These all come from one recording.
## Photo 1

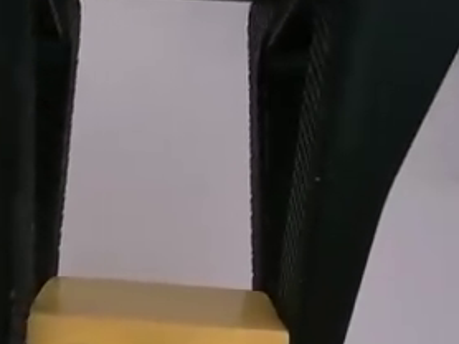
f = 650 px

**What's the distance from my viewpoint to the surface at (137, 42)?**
That's 386 mm.

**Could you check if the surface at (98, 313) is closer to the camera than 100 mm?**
Yes

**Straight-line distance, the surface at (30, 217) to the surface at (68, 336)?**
roughly 14 mm

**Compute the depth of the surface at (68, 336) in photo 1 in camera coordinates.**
Looks like 71 mm.

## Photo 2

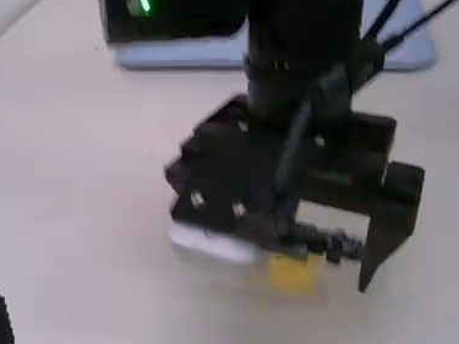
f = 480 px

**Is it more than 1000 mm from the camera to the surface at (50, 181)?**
No

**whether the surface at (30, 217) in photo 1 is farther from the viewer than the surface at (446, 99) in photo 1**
No

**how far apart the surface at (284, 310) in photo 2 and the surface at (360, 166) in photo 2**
Straight line: 136 mm.

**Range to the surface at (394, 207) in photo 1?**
Roughly 354 mm from the viewpoint.

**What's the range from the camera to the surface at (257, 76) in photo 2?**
The depth is 239 mm.

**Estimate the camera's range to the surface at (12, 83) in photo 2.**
The depth is 572 mm.

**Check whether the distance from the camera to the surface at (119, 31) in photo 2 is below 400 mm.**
Yes

